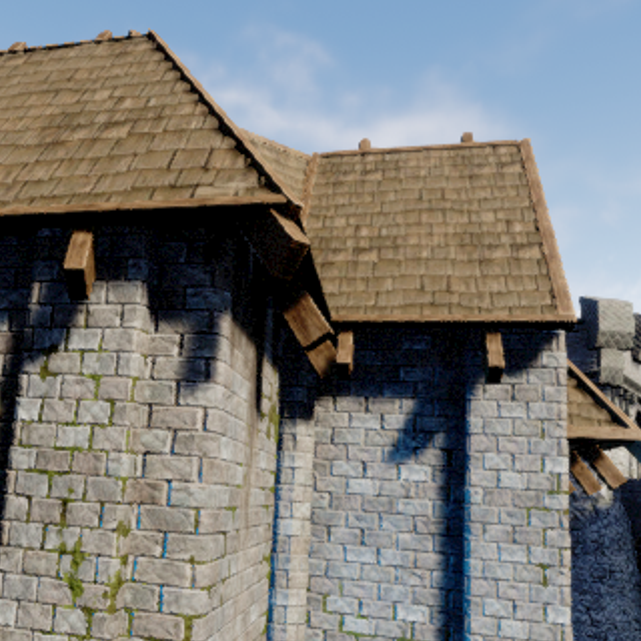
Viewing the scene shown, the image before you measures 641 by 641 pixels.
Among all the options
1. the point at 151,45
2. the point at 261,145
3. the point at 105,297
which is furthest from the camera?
the point at 261,145

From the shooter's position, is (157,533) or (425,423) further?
(425,423)

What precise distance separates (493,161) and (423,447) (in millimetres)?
4406

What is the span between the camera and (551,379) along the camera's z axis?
23.8 feet

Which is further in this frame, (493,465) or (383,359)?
(383,359)

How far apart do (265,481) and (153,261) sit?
281 cm

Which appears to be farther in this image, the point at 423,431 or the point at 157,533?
the point at 423,431

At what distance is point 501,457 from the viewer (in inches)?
279

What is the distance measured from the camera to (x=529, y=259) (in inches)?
312

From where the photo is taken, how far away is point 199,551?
14.5 feet

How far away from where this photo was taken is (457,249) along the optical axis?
26.7 ft

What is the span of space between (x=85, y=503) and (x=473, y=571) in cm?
428

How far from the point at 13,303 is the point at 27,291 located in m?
0.16

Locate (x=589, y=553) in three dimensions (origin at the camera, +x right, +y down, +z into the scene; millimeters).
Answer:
(9836, 8759, 25009)

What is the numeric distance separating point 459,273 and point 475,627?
152 inches

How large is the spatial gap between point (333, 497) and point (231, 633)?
242cm

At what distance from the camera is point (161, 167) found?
5.11 m

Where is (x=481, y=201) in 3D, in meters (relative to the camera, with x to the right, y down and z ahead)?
(2.01, -1.50, 8.88)

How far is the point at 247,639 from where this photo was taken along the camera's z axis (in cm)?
578

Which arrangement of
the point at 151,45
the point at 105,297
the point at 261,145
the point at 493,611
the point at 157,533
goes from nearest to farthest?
1. the point at 157,533
2. the point at 105,297
3. the point at 493,611
4. the point at 151,45
5. the point at 261,145

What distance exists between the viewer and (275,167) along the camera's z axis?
31.1ft

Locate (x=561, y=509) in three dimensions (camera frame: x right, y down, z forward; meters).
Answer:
(2.43, 1.96, 6.89)

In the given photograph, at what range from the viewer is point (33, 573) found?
425 centimetres
